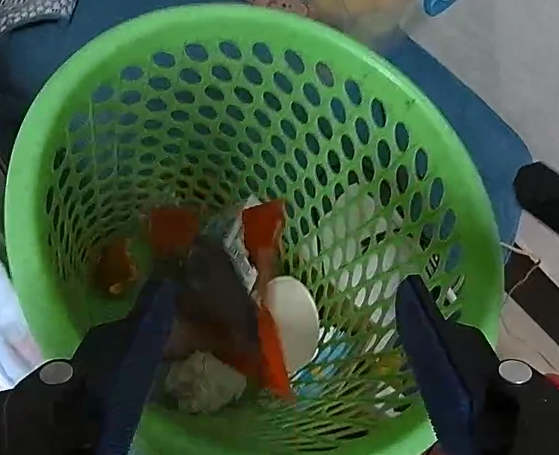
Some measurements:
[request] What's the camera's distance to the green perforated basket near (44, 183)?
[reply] 18.0cm
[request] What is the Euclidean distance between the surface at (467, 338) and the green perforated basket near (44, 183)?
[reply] 17.2cm
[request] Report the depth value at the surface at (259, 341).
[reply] 35.8cm
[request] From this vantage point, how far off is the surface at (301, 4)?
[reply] 59.8cm
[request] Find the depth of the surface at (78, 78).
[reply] 19.6cm
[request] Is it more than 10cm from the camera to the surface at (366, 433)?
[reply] yes
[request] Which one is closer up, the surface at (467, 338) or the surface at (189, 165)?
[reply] the surface at (467, 338)
